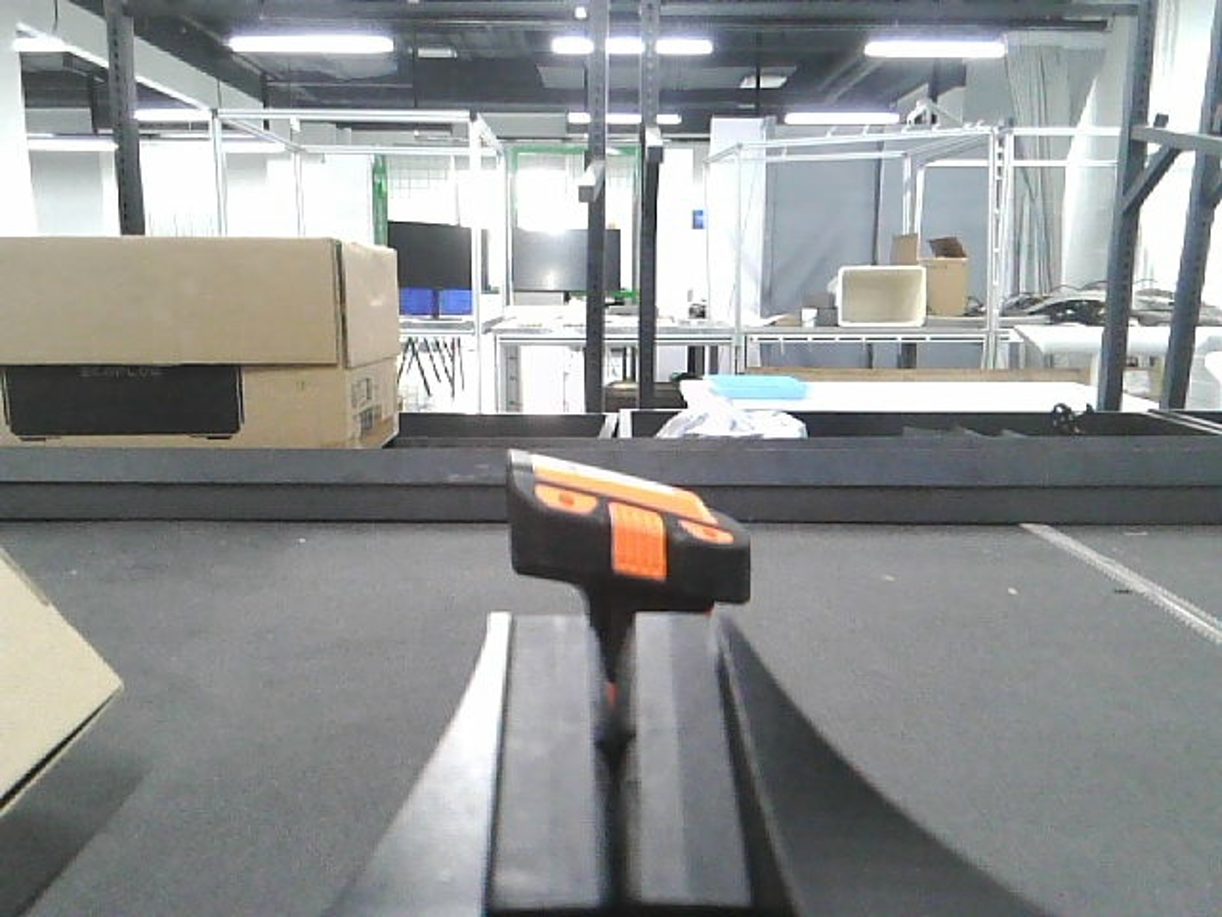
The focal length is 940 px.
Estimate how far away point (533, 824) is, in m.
0.082
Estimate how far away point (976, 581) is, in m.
0.792
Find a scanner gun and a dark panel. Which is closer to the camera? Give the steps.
Scanner gun: at (629, 532), depth ~ 34.5 cm
Dark panel: at (125, 402), depth ~ 101.5 cm
Compare the depths: 34.5 < 101.5
Answer: scanner gun
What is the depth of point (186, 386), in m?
1.015
